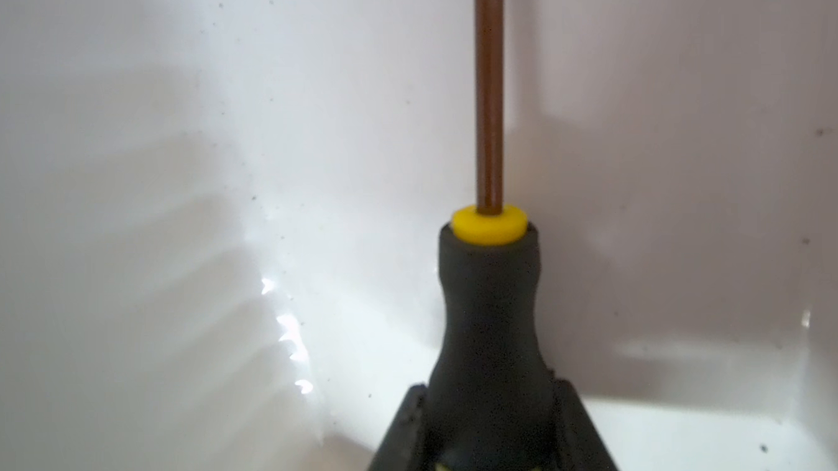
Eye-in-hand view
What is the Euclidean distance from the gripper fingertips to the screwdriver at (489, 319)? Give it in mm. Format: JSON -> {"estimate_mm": 31}
